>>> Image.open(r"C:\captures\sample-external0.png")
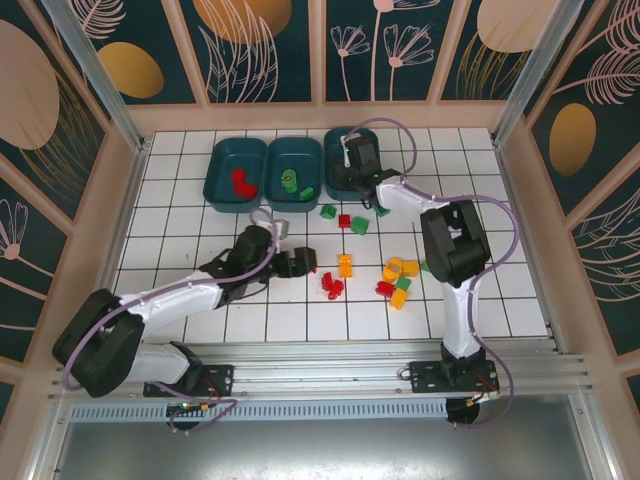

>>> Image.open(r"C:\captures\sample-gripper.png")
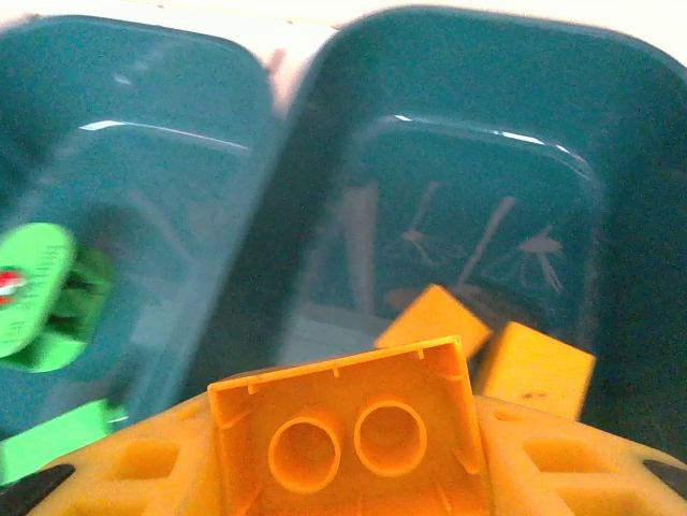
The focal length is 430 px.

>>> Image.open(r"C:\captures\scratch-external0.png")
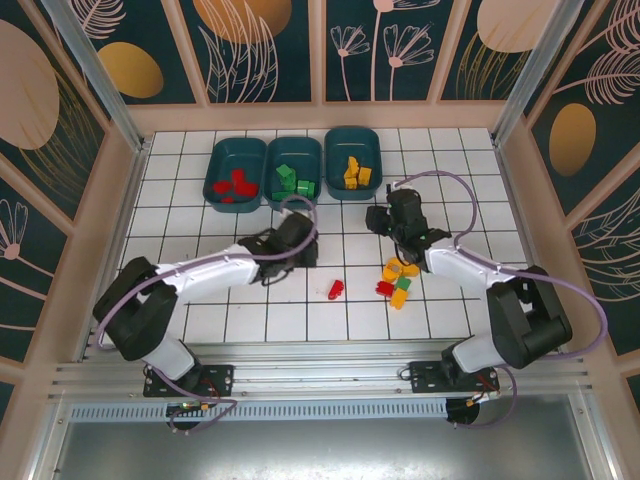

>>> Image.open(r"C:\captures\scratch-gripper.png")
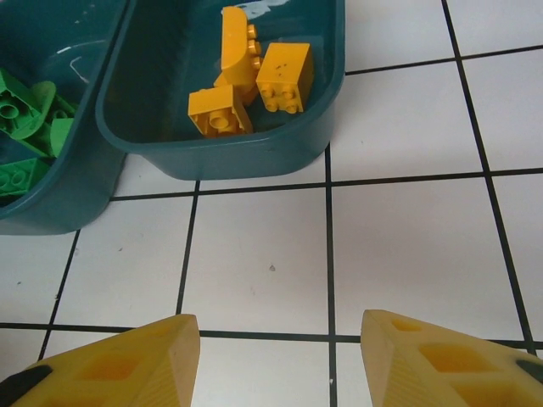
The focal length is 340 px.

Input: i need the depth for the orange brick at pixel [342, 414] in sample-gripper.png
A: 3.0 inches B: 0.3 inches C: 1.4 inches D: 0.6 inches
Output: A
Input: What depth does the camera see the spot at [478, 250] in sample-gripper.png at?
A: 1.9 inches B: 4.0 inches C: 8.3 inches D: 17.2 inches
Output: C
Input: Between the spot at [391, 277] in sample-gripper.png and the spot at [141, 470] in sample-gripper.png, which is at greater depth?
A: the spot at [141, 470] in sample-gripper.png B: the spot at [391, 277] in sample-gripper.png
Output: B
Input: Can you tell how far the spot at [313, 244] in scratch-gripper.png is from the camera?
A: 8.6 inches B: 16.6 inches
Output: A
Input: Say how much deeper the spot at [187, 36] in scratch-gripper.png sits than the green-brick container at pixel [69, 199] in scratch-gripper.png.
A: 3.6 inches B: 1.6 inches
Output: A
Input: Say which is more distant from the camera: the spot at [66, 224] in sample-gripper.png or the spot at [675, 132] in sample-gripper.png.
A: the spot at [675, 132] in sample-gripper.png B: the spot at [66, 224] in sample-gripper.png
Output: B
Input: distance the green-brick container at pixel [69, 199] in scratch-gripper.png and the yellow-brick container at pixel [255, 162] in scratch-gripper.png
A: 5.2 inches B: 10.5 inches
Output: A
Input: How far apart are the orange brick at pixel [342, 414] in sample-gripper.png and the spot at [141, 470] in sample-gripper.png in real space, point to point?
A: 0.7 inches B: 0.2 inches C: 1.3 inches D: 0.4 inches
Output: C
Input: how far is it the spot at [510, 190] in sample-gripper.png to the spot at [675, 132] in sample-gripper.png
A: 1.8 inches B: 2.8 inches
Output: B
